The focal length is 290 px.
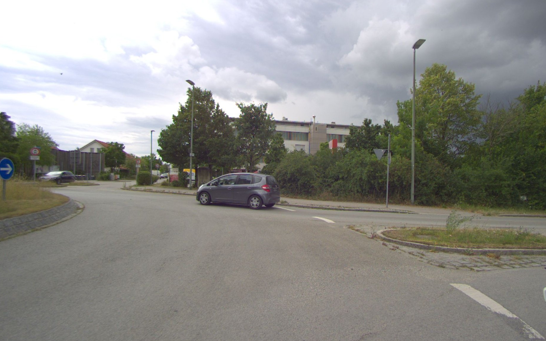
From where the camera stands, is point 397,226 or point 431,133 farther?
point 431,133

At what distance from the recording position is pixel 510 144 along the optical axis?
1544 cm

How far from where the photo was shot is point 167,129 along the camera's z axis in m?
25.2

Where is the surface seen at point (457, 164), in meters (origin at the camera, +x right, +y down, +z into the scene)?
(11.23, -0.36, 17.70)

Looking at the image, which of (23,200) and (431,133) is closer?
(23,200)

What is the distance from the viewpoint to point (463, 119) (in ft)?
65.1

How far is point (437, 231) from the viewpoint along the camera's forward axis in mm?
6438

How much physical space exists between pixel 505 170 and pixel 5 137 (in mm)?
44424

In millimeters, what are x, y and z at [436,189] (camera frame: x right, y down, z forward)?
(9065, 985, 16108)

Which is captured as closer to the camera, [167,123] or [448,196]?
[448,196]

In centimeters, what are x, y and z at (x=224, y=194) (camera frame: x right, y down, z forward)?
(-209, 99, 1255)

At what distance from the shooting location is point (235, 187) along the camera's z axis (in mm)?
12329

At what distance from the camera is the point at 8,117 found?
30.1 m

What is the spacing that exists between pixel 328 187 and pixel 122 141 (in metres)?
57.3

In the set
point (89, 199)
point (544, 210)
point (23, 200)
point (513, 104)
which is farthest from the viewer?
point (513, 104)

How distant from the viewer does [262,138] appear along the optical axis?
23.8m

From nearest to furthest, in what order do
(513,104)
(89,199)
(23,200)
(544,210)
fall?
(23,200)
(89,199)
(544,210)
(513,104)

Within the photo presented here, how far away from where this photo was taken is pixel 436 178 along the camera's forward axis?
1579 centimetres

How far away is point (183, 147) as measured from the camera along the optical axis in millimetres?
25634

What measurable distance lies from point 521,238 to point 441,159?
11179mm

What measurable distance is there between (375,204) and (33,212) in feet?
39.7

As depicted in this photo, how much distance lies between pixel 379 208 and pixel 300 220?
5853mm

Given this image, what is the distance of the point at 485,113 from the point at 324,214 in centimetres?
1312
